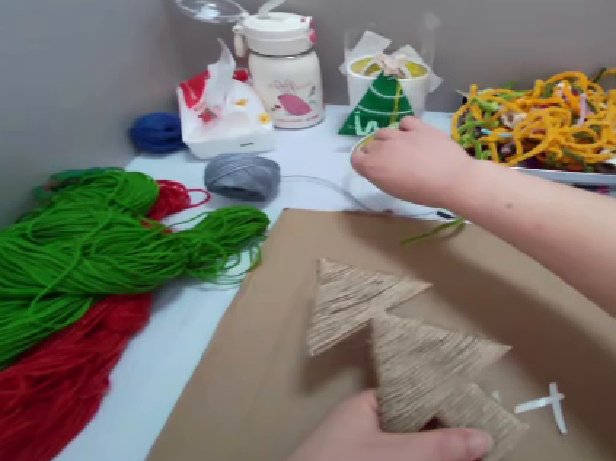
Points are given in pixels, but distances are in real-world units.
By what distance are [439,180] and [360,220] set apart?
0.155 m

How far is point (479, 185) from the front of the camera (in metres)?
0.287

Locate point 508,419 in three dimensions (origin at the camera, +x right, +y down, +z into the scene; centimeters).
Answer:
(11.4, 14.1, 26.3)

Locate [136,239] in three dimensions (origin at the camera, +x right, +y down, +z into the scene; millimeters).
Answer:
(-122, 4, 398)

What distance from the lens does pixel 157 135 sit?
549 millimetres

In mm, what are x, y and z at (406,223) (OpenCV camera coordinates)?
(98, -8, 451)

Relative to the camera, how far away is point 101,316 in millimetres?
392

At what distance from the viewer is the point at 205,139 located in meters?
0.544

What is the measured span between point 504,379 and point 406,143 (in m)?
0.248

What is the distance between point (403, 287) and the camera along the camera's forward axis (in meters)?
0.317

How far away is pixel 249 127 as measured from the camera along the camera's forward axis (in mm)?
539

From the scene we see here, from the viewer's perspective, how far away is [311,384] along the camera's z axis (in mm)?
358

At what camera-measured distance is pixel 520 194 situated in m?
0.264

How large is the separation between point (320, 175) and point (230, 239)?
0.142 metres

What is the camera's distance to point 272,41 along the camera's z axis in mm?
491
